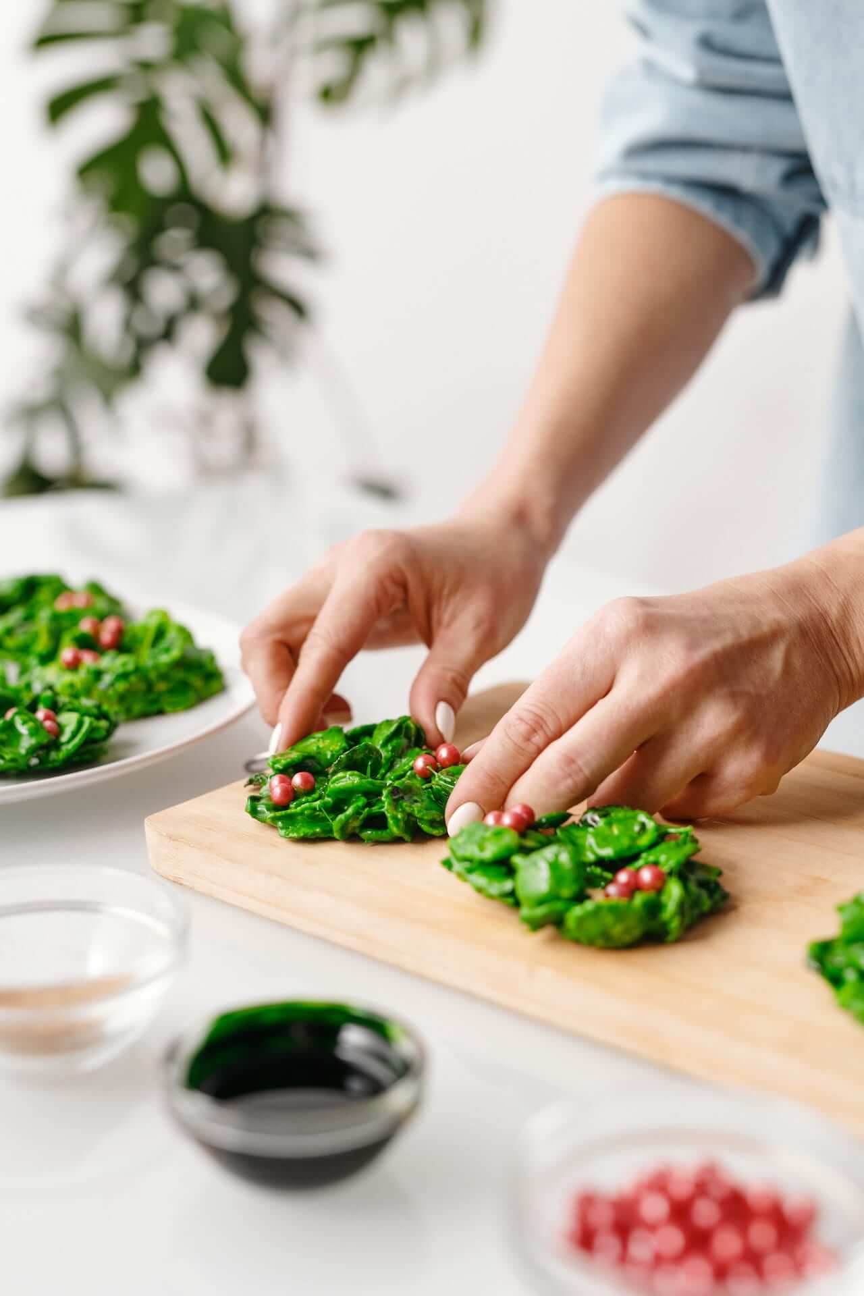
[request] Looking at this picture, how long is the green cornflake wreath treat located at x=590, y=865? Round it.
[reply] Probably 8 centimetres.
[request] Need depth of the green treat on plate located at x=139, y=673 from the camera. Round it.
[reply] I'd estimate 77 centimetres.
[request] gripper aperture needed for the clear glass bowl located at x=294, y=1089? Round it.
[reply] Looks like 6 centimetres.
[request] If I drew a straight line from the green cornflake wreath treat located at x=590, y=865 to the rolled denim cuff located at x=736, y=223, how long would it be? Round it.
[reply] roughly 34 centimetres
